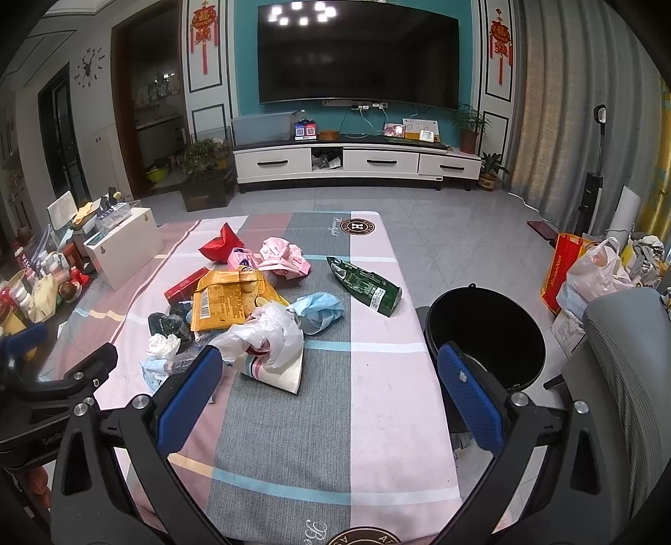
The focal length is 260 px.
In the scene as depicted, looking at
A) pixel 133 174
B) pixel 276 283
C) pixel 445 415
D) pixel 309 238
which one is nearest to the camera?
pixel 445 415

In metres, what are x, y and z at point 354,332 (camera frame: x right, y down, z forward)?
(0.033, 0.087, 0.372)

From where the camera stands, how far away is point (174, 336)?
0.313 metres

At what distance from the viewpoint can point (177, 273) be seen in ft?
1.596

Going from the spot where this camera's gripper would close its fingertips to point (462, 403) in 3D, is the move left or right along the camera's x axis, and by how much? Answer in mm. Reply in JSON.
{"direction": "right", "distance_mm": 49}

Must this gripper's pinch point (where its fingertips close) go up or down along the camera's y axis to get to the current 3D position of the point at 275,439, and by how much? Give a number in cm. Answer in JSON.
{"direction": "down", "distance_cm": 15.3}

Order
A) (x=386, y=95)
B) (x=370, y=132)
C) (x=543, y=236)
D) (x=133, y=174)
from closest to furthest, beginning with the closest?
(x=543, y=236) → (x=386, y=95) → (x=370, y=132) → (x=133, y=174)

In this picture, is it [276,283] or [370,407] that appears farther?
[276,283]

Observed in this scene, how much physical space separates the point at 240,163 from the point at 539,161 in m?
2.608

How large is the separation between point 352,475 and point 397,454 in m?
0.056

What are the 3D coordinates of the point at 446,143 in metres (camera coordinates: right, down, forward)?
(1.032, -1.175, 1.973)

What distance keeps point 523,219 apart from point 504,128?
1.010 m

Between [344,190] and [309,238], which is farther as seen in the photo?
[344,190]

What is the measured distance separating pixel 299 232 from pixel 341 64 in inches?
71.38

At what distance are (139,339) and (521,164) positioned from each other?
9.557 ft

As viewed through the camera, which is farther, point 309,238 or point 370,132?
point 370,132

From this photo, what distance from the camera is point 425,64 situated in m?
1.507

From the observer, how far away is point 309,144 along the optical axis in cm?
172.8

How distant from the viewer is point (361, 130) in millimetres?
1919

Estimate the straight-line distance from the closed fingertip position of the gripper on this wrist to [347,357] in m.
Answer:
0.224

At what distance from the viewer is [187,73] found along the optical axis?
1467 millimetres

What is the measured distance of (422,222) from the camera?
4.996 feet

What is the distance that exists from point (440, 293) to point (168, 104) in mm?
4180

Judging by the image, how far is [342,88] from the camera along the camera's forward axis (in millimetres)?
1675

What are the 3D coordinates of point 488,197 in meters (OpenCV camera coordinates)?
(1.410, -0.679, 1.953)

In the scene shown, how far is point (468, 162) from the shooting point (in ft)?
6.003

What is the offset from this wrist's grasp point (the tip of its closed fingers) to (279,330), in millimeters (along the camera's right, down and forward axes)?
(-57, 24, 135)
